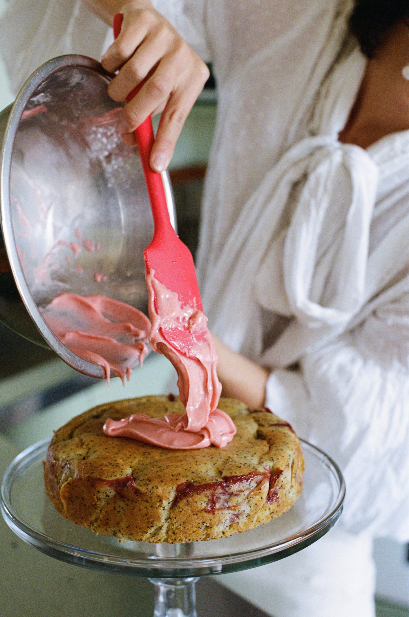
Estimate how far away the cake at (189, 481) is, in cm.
47.4
